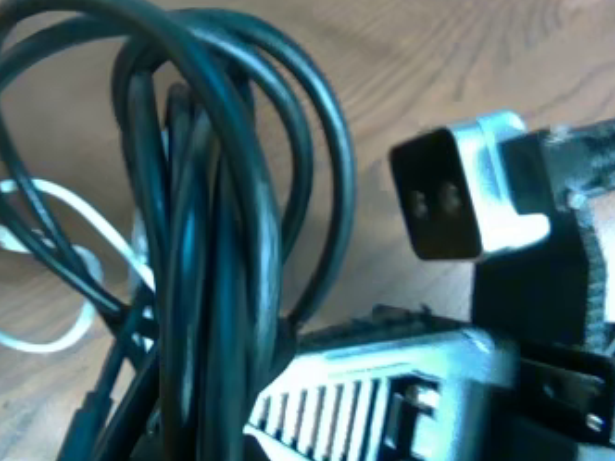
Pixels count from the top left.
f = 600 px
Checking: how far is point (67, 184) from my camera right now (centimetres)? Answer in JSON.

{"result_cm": 32}

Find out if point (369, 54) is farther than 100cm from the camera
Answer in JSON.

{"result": false}

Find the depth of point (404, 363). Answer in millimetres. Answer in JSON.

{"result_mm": 158}

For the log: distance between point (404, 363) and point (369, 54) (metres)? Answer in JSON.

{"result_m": 0.34}

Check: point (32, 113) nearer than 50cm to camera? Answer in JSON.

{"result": true}

